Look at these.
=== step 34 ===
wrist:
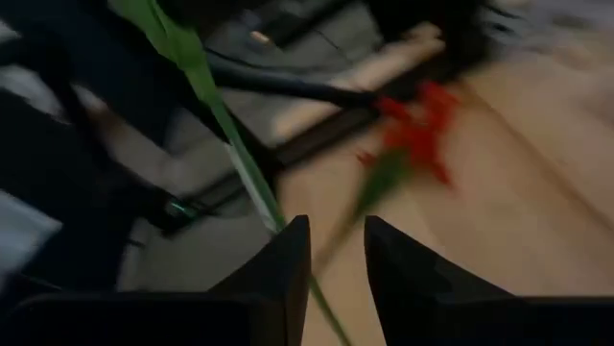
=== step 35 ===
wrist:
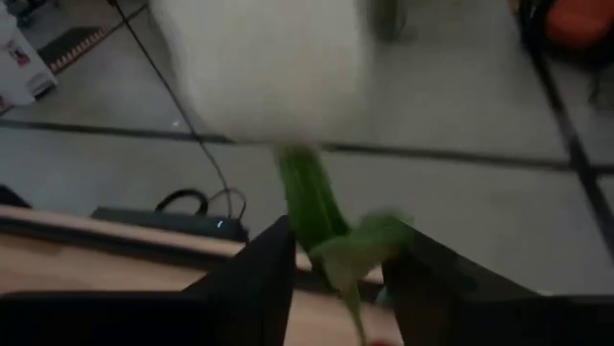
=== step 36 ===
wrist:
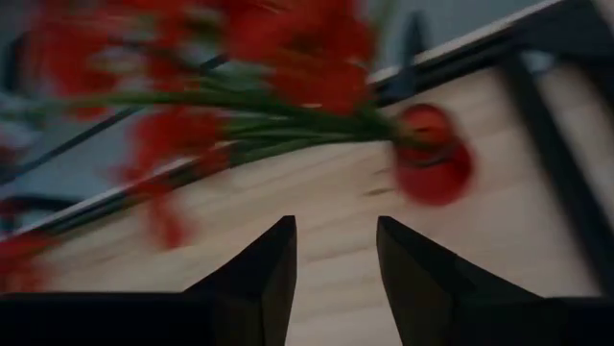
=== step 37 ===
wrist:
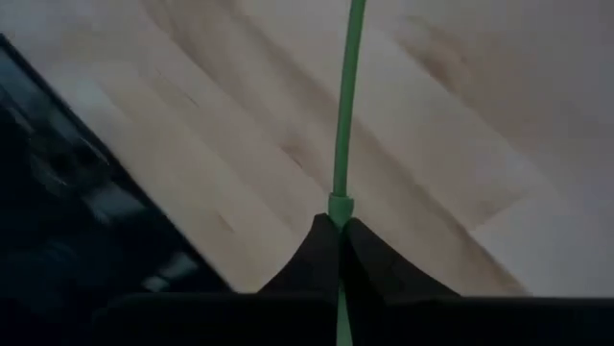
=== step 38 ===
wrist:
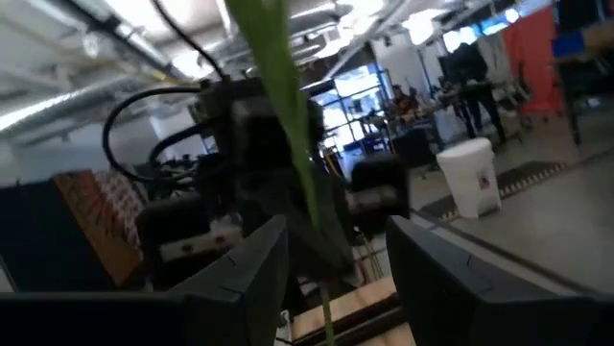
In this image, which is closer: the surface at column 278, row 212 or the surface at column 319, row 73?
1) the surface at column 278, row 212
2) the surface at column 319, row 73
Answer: 1
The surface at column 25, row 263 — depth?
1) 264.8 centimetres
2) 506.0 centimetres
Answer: 1
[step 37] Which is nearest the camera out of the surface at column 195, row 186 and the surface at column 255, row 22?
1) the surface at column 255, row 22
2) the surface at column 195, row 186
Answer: 1
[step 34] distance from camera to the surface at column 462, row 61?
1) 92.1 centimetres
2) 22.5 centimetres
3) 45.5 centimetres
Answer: 3
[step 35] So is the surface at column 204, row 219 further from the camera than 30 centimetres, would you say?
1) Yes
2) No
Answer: 1
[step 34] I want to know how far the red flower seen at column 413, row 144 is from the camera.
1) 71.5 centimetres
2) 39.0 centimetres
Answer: 2
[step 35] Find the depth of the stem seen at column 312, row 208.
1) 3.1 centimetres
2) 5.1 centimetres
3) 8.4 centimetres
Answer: 3
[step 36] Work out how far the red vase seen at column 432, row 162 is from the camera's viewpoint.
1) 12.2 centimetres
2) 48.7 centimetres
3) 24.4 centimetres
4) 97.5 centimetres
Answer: 3
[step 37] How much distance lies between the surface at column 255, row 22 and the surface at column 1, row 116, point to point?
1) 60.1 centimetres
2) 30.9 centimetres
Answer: 2
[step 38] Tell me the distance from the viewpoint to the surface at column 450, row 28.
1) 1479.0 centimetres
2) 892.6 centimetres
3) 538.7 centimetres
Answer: 3
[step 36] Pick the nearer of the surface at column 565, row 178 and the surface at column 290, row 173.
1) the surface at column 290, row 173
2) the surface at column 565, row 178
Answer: 2
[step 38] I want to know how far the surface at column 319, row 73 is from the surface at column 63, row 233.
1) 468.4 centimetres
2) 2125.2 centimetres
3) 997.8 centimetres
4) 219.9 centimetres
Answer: 1
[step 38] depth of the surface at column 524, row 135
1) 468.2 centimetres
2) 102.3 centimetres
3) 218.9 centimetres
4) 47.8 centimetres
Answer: 1
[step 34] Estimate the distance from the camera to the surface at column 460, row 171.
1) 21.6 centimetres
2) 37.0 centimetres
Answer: 2
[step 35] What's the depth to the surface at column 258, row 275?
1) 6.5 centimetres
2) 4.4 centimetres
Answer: 1
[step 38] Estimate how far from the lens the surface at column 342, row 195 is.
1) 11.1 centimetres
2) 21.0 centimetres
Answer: 2
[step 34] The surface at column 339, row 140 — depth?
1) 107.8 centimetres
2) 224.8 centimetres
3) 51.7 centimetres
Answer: 3
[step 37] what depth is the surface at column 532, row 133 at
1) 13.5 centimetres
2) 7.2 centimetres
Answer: 1
